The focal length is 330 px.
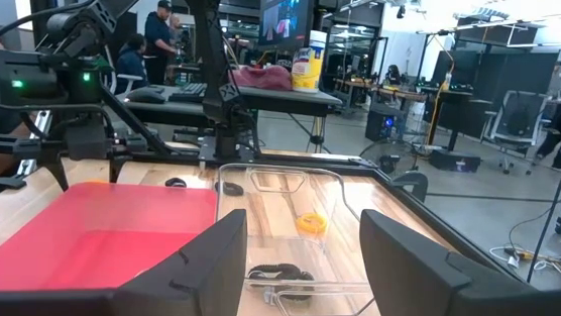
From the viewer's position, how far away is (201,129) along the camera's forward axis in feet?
3.531

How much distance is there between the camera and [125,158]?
558 millimetres

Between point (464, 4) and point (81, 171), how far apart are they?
18.427 feet

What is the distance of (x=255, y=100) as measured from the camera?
3.480ft

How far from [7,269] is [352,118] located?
5.283 meters

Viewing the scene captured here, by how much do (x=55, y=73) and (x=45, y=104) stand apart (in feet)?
0.147

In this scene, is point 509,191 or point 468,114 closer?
point 509,191

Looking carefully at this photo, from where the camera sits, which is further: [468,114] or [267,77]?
[468,114]

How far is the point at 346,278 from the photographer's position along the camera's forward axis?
1.356 ft

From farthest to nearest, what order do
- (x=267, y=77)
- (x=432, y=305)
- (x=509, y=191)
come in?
(x=509, y=191) > (x=267, y=77) > (x=432, y=305)

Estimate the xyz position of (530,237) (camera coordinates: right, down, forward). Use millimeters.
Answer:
(1989, 635, 2579)

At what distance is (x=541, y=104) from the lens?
3825 mm

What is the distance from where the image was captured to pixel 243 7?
14.741 ft

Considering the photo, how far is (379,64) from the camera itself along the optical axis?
5.176 m

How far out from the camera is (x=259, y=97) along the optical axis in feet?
3.473

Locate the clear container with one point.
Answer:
(289, 226)

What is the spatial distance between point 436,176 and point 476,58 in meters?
1.730

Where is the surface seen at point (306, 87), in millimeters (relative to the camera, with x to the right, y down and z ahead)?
(94, -257, 1201)
